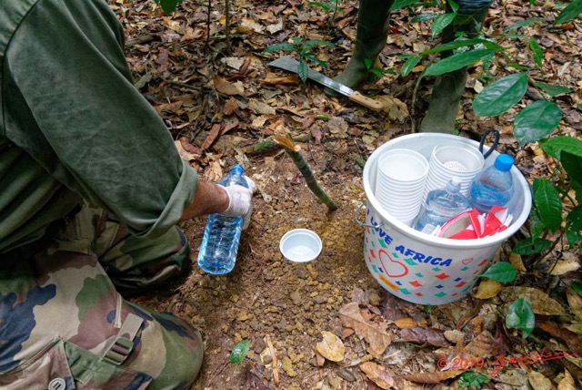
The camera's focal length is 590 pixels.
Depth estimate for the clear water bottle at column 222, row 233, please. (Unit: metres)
1.39
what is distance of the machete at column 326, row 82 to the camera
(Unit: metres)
1.68
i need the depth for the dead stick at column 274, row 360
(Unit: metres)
1.18
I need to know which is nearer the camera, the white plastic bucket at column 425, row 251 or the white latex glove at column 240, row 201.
white plastic bucket
